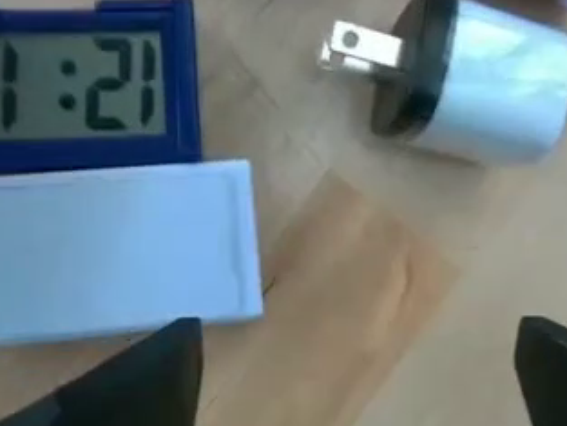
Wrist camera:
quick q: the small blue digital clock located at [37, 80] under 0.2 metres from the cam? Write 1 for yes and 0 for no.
1
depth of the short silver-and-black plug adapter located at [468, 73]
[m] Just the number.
0.114
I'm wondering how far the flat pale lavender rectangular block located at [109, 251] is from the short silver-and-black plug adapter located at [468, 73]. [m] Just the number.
0.080
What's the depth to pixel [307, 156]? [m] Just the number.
0.141
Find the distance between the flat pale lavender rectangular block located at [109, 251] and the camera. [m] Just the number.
0.122
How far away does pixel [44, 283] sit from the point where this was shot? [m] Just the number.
0.121
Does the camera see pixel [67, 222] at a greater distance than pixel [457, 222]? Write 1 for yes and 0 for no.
0
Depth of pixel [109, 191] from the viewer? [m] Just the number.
0.121
